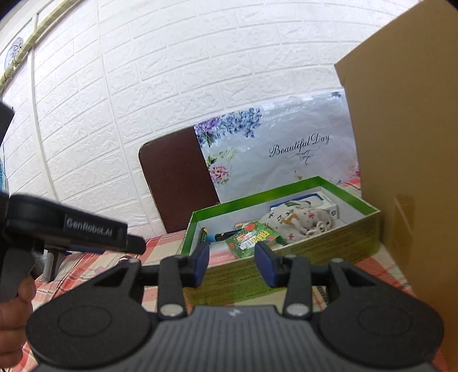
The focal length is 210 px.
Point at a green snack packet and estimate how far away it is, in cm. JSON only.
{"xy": [242, 243], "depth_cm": 28.2}
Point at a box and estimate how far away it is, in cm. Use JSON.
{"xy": [400, 79], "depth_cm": 12.1}
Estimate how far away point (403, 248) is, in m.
0.186
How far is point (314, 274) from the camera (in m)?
0.087
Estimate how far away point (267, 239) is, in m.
0.272
